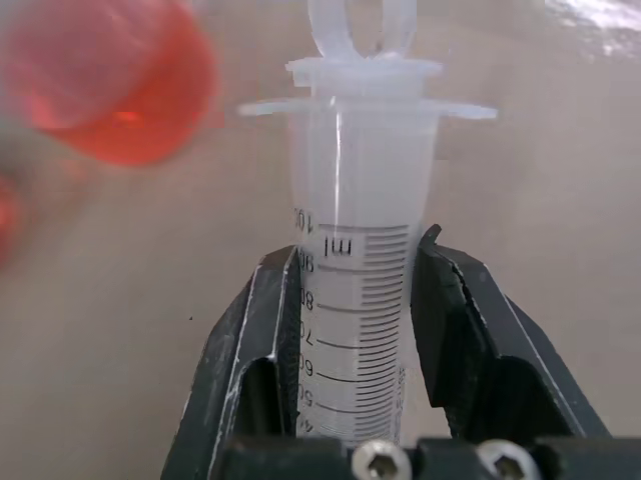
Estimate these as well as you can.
sensor-to-point at column 595, row 56 distance ... 15 cm
sensor-to-point at column 361, row 419 distance ... 10 cm
sensor-to-point at column 558, row 370 distance ... 6 cm
sensor-to-point at column 360, row 68 distance ... 8 cm
sensor-to-point at column 474, row 294 distance ... 7 cm
sensor-to-point at column 316, row 385 distance ... 10 cm
depth at the point at column 425, row 237 ... 9 cm
spatial distance the point at column 425, row 237 to the point at column 361, row 419 ... 5 cm
